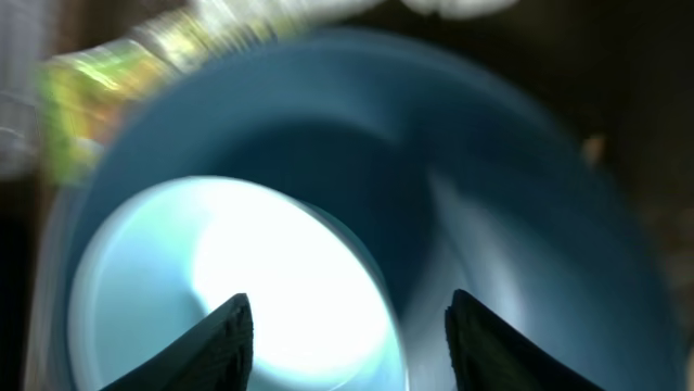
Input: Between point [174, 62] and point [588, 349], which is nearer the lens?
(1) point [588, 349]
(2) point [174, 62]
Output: (1)
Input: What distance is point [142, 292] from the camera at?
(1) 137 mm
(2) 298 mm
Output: (1)
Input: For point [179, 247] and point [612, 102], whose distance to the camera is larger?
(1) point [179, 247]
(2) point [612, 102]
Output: (1)
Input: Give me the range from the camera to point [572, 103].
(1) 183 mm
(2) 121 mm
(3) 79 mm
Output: (2)
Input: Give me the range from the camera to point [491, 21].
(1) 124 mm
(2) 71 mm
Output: (1)
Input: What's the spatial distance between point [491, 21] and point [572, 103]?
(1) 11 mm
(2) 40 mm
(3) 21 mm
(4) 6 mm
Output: (2)
